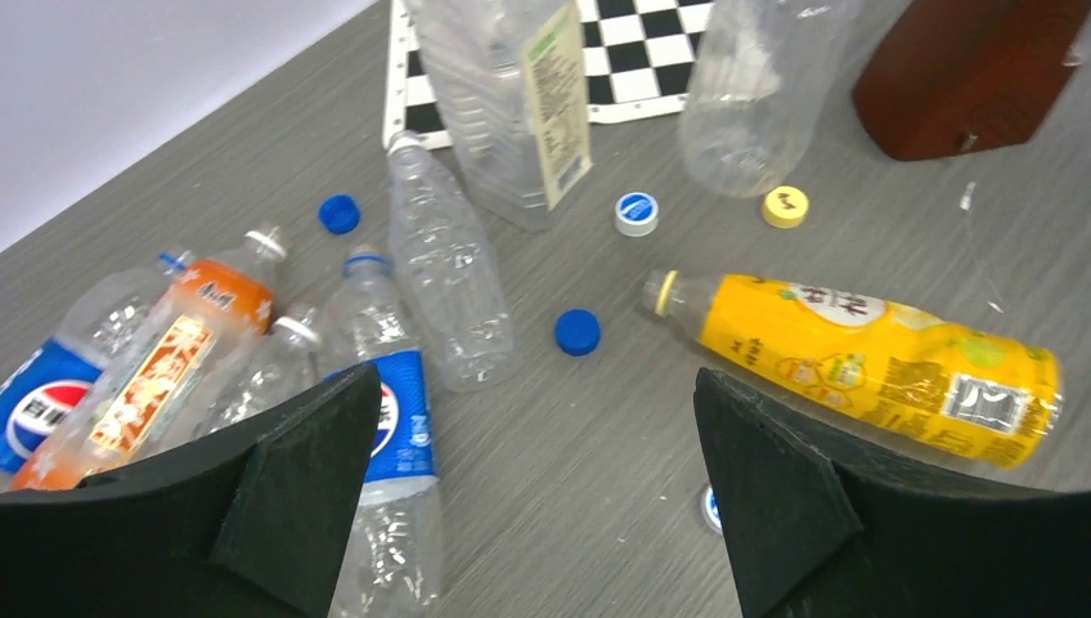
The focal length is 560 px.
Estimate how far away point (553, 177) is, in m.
0.379
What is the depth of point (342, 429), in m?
0.122
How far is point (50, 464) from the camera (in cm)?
30.8
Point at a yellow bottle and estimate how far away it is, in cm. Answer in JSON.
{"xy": [948, 385], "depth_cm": 27.9}
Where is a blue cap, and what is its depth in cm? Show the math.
Location: (578, 331)
Opposite edges: (577, 309), (577, 355)
Span in the image = 355 - 309 = 46 px
Real span ≈ 3.1 cm
Distance from the camera = focal length · real span / span in the image = 560 · 3.1 / 46 = 37.7 cm
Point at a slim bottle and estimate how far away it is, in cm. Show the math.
Location: (206, 321)
Opposite edges: (130, 343), (187, 399)
Span in the image = √((187 - 130)² + (399 - 343)²) = 80 px
Real span ≈ 5.1 cm
Distance from the camera = focal length · real span / span in the image = 560 · 5.1 / 80 = 35.7 cm
